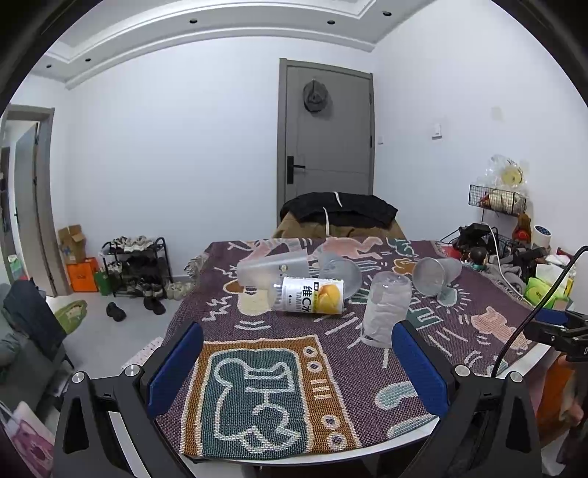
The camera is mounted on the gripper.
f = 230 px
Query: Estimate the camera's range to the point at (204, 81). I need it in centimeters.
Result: roughly 139cm
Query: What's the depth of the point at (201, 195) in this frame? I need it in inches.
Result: roughly 69in
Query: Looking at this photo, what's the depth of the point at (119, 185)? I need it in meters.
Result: roughly 1.54m
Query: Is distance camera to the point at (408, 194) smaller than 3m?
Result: yes
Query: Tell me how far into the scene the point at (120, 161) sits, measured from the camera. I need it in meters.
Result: roughly 1.47m
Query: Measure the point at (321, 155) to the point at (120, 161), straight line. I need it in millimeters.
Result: roughly 1844mm
